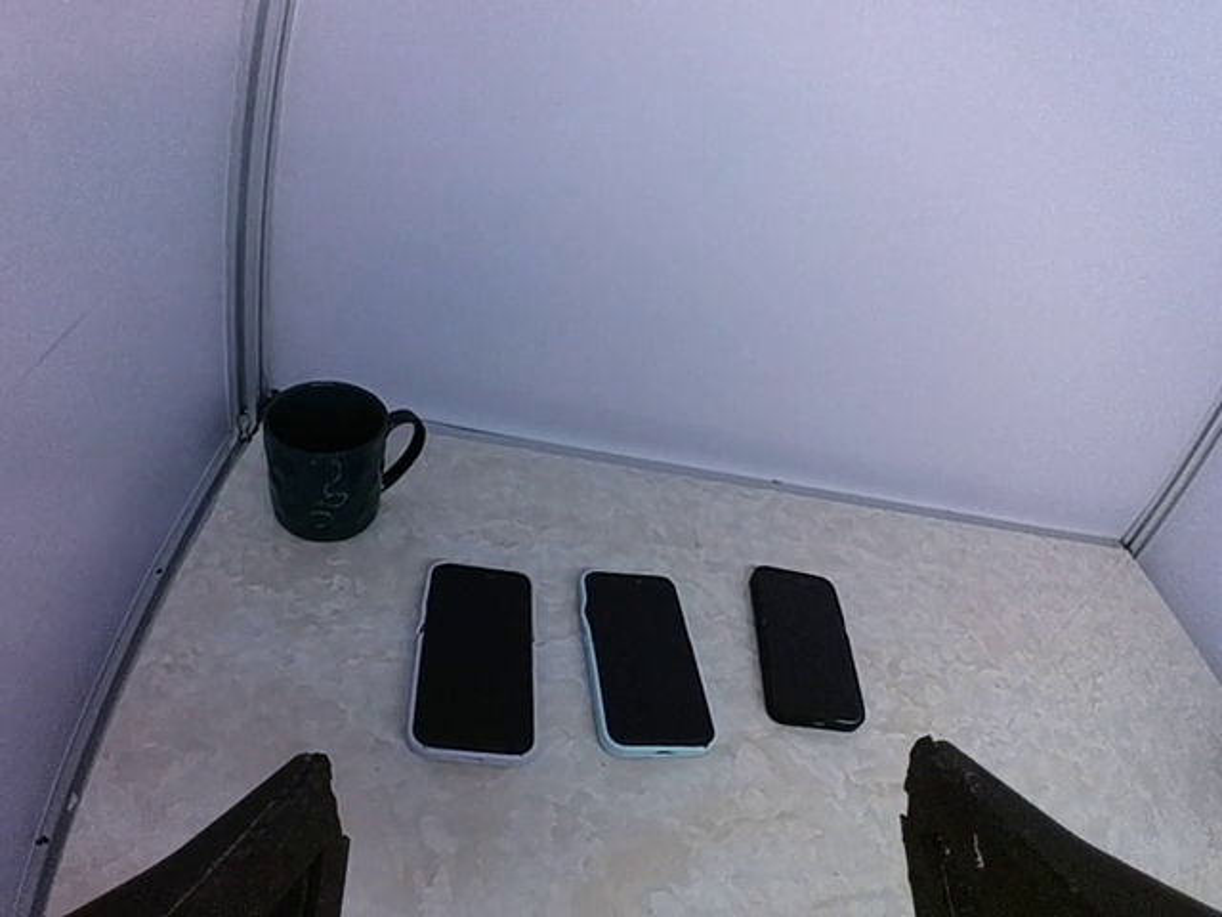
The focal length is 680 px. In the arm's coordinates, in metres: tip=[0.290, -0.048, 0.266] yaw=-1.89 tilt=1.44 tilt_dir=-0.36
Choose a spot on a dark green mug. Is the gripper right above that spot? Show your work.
Dark green mug: pixel (329, 459)
Spot straight below the gripper: below the image
Gap right in the image: about -0.141 m
Gap up in the image: about 0.288 m
Image right, in the arm's axes = (cos(yaw), sin(yaw)) = (cos(-1.89), sin(-1.89)) = (-0.314, -0.949)
Image up, in the arm's axes = (-sin(yaw), cos(yaw)) = (0.949, -0.314)
Move = gap right * image right + gap up * image up = -0.141 * (-0.314, -0.949) + 0.288 * (0.949, -0.314) = (0.318, 0.043) m
Goal = tip + move = (0.290, -0.048) + (0.318, 0.043) = (0.608, -0.005) m
Length of the move = sqrt(0.318^2 + 0.043^2) = 0.321 m
Lined up (within 0.02 m)? 0.321 >= 0.02, so no
